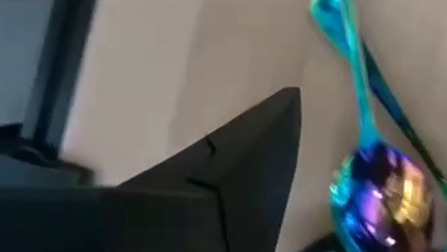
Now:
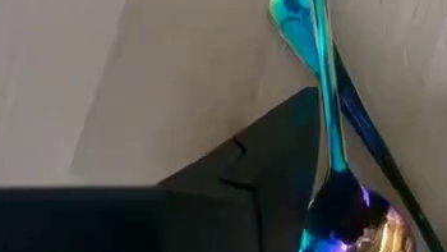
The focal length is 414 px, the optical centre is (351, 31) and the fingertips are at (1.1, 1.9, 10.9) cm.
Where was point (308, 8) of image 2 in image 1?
[339, 9]
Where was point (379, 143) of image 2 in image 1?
[401, 112]
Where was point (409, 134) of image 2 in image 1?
[426, 105]
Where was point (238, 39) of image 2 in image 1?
[285, 34]
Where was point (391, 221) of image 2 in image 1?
[414, 176]
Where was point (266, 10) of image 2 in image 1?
[306, 11]
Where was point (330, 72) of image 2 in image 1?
[359, 57]
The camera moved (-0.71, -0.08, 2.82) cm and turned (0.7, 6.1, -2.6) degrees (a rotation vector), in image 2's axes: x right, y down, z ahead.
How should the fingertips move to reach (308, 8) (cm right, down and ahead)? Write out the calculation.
Match in image 1: (339, 9)
Lens distortion: small
With the camera's turn undone = (339, 9) rotated by (-0.7, -6.1, 2.6) degrees = (296, 12)
Parallax in x = 296 − 308 = -12 px
Pixels from centre = 296 − 351 = -55 px
Depth = (focal length × move right − pixels from centre × move ahead) / parallax = (414 × (-0.71) − (-55) × 2.82) / (-12) = (-293.94 − (-155.1)) / (-12) = -138.84 / (-12) = 11.6 cm
Right of the camera = (x − centre x) × depth / focal length = (308 − 351) × 11.6 / 414 = -1.2 cm
Down from the camera = (y − centre y) × depth / focal length = (8 − 31) × 11.6 / 414 = -0.6 cm
From the fingertips = (right, down, depth) − fingertips = (-1.2, -0.6, 11.6) − (1.1, 1.9, 10.9) = (-2.3, -2.5, 0.7) cm
Between the fingers? no
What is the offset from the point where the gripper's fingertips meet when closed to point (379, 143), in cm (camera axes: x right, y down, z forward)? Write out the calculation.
Match in image 1: (401, 112)
Lens distortion: small
With the camera's turn undone = (401, 112) rotated by (-0.7, -6.1, 2.6) degrees = (353, 118)
Parallax in x = 353 − 379 = -26 px
Pixels from centre = 353 − 351 = 2 px
Depth = (focal length × move right − pixels from centre × move ahead) / parallax = (414 × (-0.71) − 2 × 2.82) / (-26) = (-293.94 − 5.64) / (-26) = -299.58 / (-26) = 11.5 cm
Right of the camera = (x − centre x) × depth / focal length = (379 − 351) × 11.5 / 414 = 0.8 cm
Down from the camera = (y − centre y) × depth / focal length = (143 − 31) × 11.5 / 414 = 3.1 cm
From the fingertips = (right, down, depth) − fingertips = (0.8, 3.1, 11.5) − (1.1, 1.9, 10.9) = (-0.3, 1.2, 0.6) cm
Between the fingers? maybe
